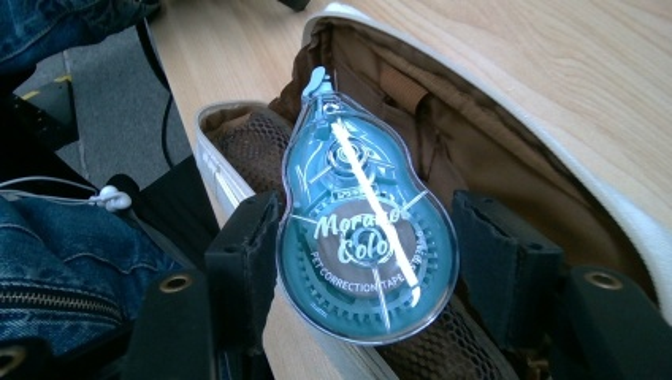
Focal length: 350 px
approx. length of the teal correction tape dispenser ... 2 inches
range to the teal correction tape dispenser ... 3 inches
